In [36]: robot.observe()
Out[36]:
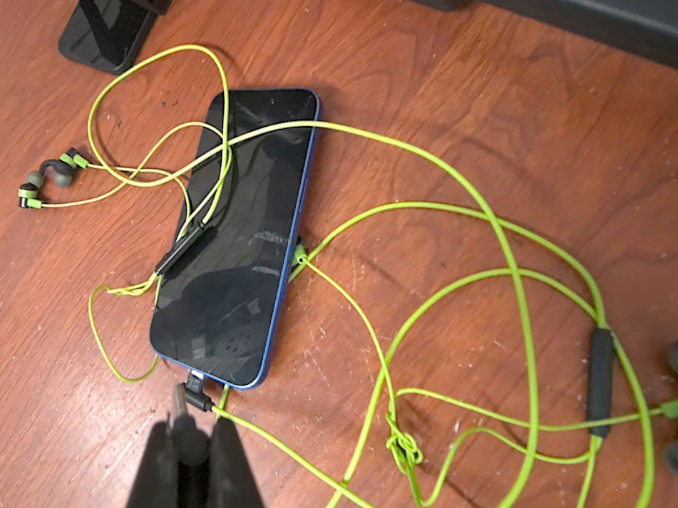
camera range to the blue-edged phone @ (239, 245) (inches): 9.5
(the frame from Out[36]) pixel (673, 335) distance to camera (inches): 9.1
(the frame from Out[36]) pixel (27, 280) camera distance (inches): 10.7
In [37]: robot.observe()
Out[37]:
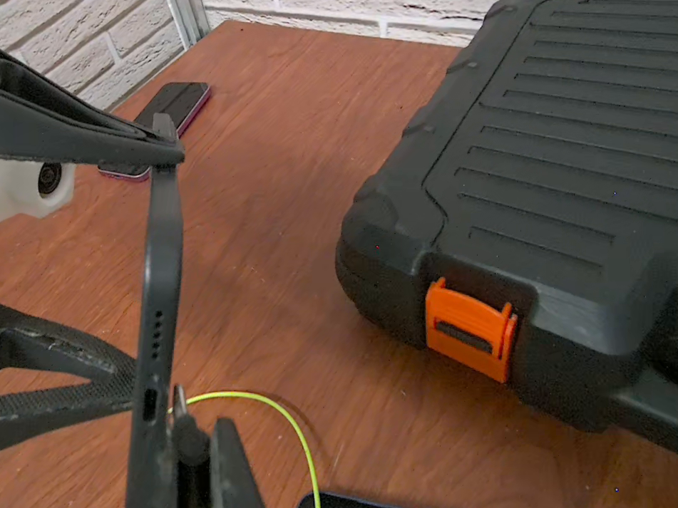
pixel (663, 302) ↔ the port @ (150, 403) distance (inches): 7.7
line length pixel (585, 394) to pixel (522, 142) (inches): 4.3
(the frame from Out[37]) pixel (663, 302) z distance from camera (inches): 8.9
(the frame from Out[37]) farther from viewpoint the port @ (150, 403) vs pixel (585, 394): pixel (585, 394)
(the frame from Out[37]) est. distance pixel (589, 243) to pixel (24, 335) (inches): 8.7
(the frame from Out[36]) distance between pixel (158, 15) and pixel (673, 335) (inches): 11.7
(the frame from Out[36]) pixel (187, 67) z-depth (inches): 11.0
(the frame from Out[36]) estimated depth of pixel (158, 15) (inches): 11.2
